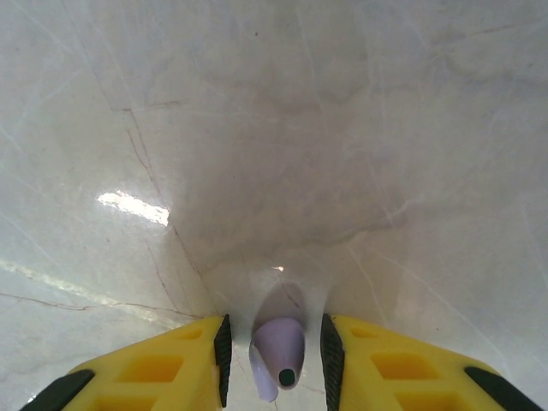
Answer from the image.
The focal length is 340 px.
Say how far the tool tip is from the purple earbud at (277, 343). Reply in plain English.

The purple earbud at (277, 343) is 7 millimetres away.

